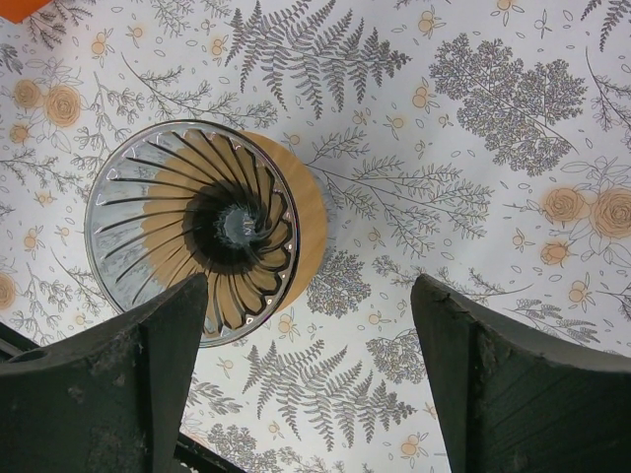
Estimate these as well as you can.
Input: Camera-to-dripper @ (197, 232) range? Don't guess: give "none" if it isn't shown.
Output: Around 24.3 centimeters.
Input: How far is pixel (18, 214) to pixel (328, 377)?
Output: About 34.8 centimeters.
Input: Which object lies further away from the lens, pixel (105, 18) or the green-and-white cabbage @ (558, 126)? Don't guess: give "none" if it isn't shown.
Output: none
